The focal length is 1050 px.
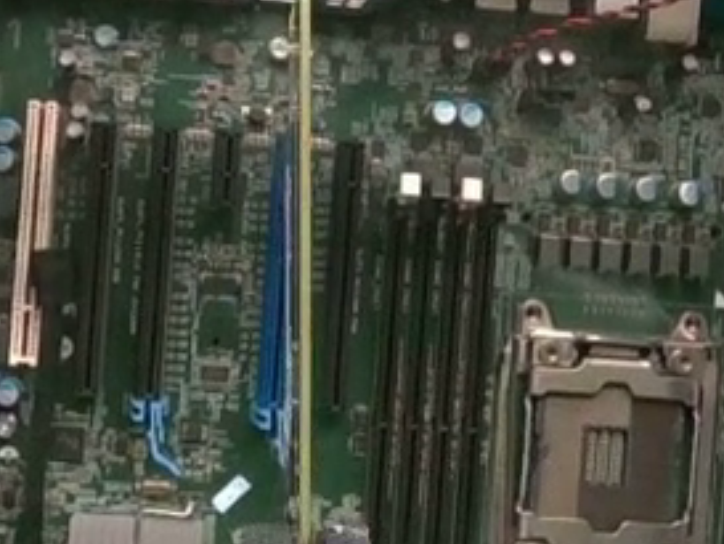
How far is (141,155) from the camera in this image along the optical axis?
13.49 inches

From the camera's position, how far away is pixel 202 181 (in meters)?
0.346

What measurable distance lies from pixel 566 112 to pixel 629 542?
147 mm

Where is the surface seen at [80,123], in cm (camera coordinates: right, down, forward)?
(-9.1, -4.8, 32.9)

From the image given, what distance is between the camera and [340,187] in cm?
34.6

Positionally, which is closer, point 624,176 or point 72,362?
point 72,362

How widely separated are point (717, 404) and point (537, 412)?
0.065 meters

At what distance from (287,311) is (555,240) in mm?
93

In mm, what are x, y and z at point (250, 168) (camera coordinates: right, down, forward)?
(-38, -35, 349)

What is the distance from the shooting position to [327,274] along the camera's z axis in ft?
1.155

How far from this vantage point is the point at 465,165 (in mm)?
356

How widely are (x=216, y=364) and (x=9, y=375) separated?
2.70 inches

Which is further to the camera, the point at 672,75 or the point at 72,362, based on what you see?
the point at 672,75

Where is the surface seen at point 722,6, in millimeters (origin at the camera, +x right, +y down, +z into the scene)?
(122, -91, 368)

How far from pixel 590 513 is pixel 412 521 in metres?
0.061

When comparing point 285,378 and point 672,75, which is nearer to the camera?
point 285,378

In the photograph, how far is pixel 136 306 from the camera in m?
0.343

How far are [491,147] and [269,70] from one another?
0.263 feet

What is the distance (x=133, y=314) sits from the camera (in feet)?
1.126

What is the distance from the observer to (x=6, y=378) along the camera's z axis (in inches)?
13.14

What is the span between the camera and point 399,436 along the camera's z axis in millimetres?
357
